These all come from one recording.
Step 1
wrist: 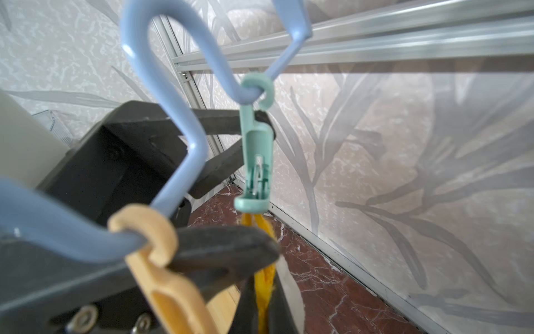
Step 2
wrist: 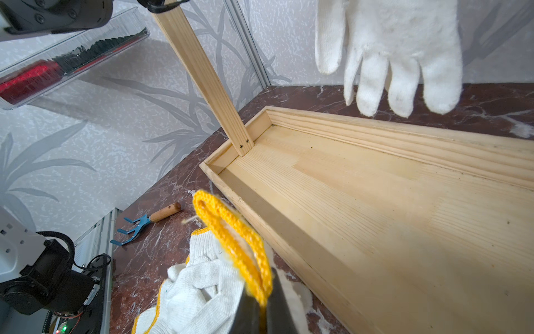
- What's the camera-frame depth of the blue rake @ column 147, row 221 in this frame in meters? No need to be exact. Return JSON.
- {"estimate_m": 0.48}
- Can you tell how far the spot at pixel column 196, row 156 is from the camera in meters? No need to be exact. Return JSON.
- {"estimate_m": 0.64}
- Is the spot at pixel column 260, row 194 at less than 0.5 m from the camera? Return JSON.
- {"estimate": true}
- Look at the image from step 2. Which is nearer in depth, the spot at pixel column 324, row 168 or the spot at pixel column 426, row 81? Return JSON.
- {"estimate": "spot at pixel column 426, row 81"}
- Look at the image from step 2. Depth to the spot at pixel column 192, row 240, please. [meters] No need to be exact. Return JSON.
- {"estimate_m": 0.31}
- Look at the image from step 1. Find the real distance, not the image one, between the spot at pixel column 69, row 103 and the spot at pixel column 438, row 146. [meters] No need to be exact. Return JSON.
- {"estimate_m": 0.67}
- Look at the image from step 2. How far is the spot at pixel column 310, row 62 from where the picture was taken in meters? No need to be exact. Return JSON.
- {"estimate_m": 0.59}
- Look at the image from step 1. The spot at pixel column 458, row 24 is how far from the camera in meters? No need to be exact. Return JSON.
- {"estimate_m": 0.11}
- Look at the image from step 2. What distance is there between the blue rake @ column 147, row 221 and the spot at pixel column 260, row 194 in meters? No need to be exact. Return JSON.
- {"estimate_m": 0.32}
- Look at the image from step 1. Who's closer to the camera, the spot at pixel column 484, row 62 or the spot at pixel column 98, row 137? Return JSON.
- {"estimate": "spot at pixel column 98, row 137"}
